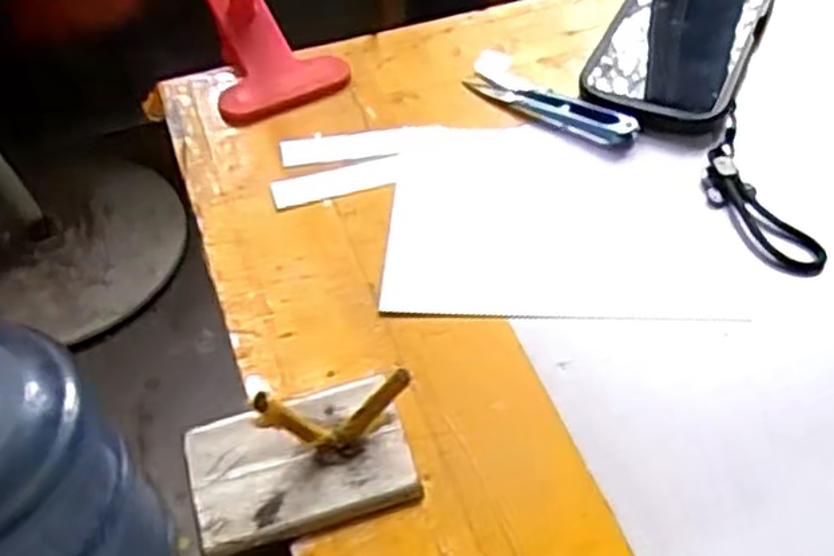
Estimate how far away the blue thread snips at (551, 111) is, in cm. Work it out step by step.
Opposite edges: (465, 79), (631, 145)
Real size: about 9.8 cm
Size in the image = sqrt((631 - 465)^2 + (145 - 79)^2) = 179 px
Focal length: about 870 px
Distance from the camera = focal length * real size / size in the image = 870 * 9.8 / 179 = 47.6 cm
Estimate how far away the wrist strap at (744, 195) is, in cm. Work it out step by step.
Opposite edges: (727, 117), (823, 270)
Real size: about 9.1 cm
Size in the image = sqrt((823 - 727)^2 + (270 - 117)^2) = 181 px
Distance from the camera = focal length * real size / size in the image = 870 * 9.1 / 181 = 43.7 cm
